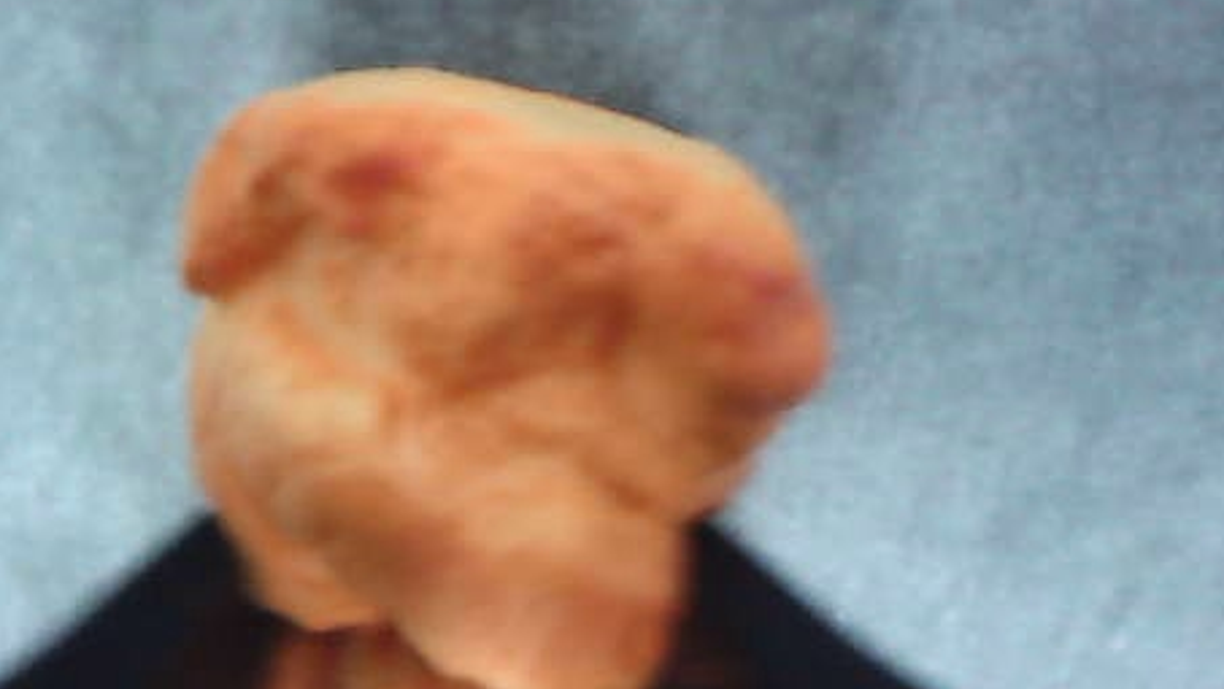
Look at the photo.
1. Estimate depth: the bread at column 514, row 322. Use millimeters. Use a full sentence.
From the lens, the bread at column 514, row 322 is about 87 millimeters away.
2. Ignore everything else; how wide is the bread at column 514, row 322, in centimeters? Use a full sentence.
The real-world width of the bread at column 514, row 322 is close to 4.7 centimeters.
